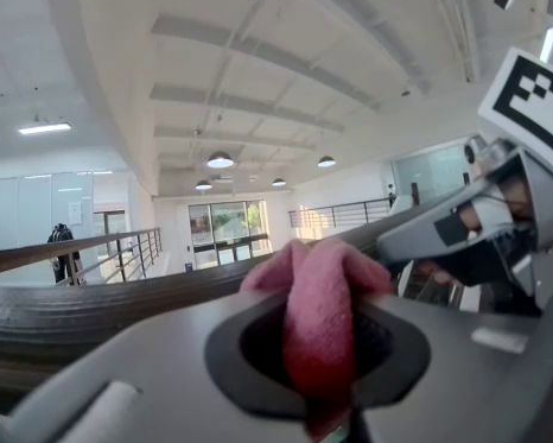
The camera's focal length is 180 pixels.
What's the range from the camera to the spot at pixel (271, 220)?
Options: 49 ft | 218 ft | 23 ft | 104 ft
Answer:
23 ft
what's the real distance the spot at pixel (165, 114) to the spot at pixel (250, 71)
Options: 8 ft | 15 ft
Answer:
8 ft
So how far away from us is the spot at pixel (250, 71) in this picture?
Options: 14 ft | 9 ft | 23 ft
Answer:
9 ft
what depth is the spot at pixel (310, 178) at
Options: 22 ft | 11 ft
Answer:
22 ft
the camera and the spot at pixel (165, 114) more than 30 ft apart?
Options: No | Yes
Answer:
No
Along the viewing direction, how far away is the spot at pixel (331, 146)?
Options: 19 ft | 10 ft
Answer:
19 ft
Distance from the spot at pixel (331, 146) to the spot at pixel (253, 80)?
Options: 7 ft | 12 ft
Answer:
12 ft
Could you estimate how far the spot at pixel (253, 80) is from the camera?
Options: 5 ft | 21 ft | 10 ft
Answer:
10 ft
